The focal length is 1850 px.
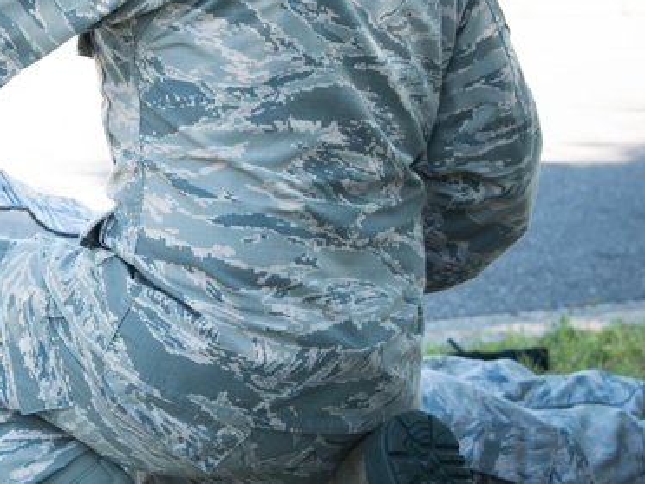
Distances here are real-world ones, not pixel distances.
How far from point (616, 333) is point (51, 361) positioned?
2.70 m

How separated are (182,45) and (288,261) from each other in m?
0.35

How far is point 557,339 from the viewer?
16.8 ft

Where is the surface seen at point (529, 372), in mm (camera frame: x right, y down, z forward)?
(457, 287, 4153)

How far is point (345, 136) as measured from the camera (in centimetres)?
271

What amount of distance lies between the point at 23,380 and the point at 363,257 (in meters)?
0.56

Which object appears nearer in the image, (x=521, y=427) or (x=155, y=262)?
(x=155, y=262)

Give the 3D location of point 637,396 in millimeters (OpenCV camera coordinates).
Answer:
(650, 318, 3904)

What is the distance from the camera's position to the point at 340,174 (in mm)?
2705

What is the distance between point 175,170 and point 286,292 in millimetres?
240

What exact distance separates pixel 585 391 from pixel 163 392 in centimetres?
146

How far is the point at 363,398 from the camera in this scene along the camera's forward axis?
2.79 meters

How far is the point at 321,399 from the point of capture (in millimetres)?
2750

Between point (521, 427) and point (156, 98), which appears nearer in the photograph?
point (156, 98)

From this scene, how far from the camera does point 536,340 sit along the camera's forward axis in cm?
510

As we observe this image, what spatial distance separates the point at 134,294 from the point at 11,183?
2.54 ft

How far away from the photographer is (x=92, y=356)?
2734 mm

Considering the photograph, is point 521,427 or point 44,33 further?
point 521,427

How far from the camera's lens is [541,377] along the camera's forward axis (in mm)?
3991

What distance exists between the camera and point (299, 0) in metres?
2.66

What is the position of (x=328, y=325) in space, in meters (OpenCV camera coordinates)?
(0.01, 0.12, 2.69)
